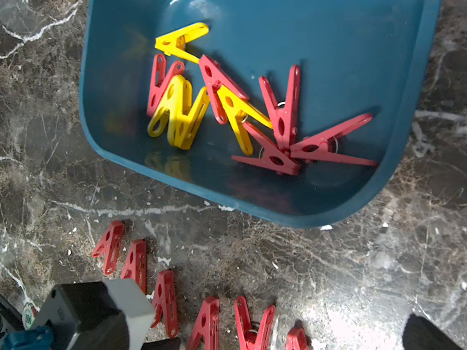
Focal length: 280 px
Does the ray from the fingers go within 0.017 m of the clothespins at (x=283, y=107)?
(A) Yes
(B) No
B
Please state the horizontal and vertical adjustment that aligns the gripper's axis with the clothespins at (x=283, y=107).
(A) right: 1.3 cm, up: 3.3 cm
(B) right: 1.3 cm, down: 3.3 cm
A
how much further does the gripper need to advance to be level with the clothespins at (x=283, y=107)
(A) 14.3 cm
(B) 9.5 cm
A
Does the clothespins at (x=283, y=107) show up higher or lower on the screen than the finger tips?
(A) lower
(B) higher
B
